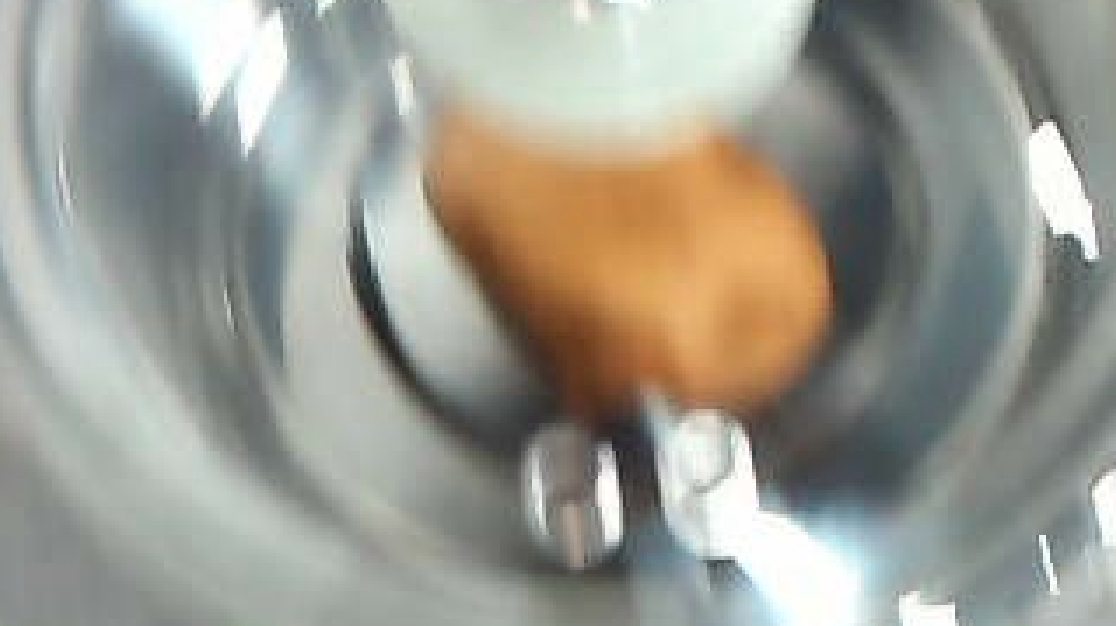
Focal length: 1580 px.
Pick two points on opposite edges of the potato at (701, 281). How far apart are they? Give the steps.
Physical size ~ 8.1 cm
Opposite edges: (464, 260), (830, 293)
Apparent size = sqrt((830 - 464)**2 + (293 - 260)**2) = 367 px
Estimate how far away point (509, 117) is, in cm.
24.2
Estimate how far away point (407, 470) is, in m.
0.358
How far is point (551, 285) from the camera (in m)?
0.319
